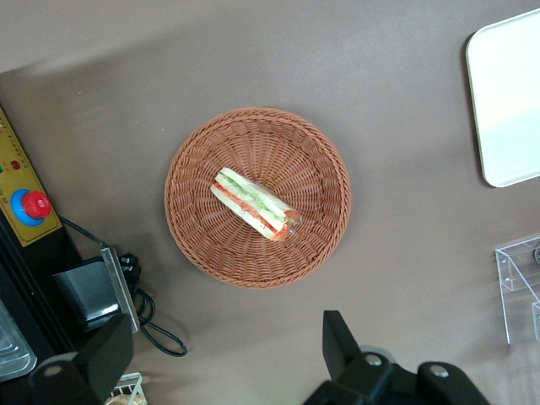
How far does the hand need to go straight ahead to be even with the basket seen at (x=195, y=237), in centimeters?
38 centimeters
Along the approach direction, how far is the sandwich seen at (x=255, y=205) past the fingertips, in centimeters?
31 centimeters
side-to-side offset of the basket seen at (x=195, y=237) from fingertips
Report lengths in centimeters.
11 centimeters left
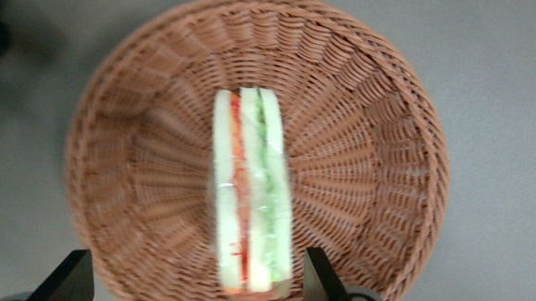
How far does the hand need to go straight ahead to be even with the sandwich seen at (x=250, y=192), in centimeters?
7 centimeters
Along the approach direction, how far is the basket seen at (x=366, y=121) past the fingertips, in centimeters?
15 centimeters
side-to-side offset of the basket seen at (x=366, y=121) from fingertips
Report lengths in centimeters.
11 centimeters right
